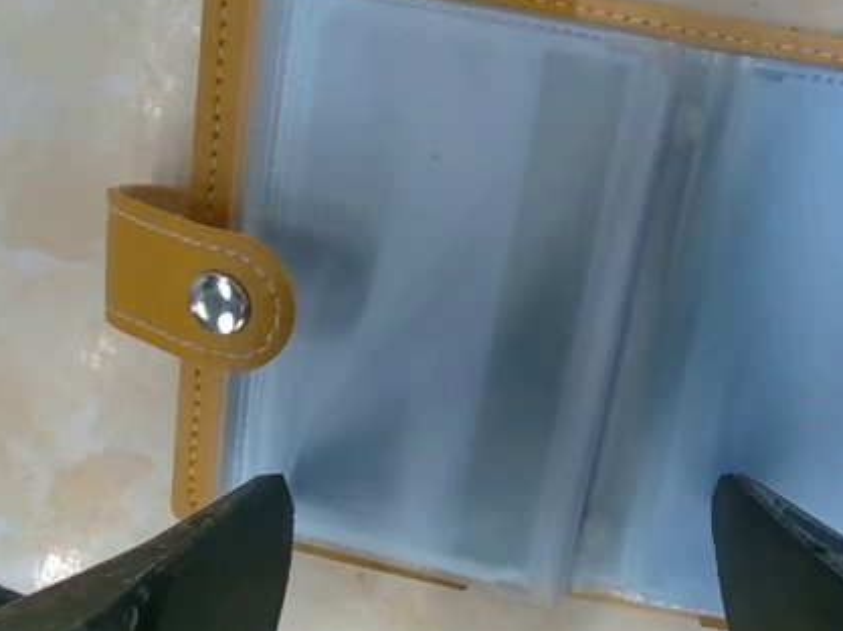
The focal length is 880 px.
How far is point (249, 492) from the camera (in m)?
0.130
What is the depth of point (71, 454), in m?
0.168
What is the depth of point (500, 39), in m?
0.139
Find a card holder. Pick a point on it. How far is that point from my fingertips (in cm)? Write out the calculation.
Where the fingertips would meet: at (500, 493), depth ≈ 14.9 cm
Card holder: at (799, 286), depth ≈ 14.6 cm
Forward = object depth - fingertip depth = 14.6 - 14.9 = -0.3 cm
Right of the fingertips ≈ 5.0 cm
Down from the fingertips ≈ -3.5 cm
Distance = √(forward² + right² + down²) = √((-0.3)² + 5.0² + (-3.5)²) = 6.1 cm
